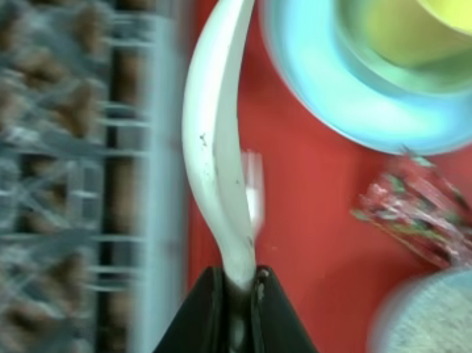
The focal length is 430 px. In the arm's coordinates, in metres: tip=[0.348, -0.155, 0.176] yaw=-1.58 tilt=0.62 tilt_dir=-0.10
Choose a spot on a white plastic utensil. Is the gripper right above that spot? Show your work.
White plastic utensil: at (209, 103)
Going straight down, the gripper lands at: (220, 236)
Offset right in the image: about -0.007 m
Offset up in the image: about 0.040 m
Image right, in the arm's axes = (cos(yaw), sin(yaw)) = (cos(-1.58), sin(-1.58)) = (-0.009, -1.000)
Image up, in the arm's axes = (-sin(yaw), cos(yaw)) = (1.000, -0.009)
Move = offset right * image right + offset up * image up = -0.007 * (-0.009, -1.000) + 0.040 * (1.000, -0.009) = (0.040, 0.007) m
New position = tip + move = (0.348, -0.155) + (0.040, 0.007) = (0.388, -0.148) m
Length of the move = sqrt(0.040^2 + 0.007^2) = 0.041 m
Lined up (within 0.02 m)? 0.041 >= 0.02, so no
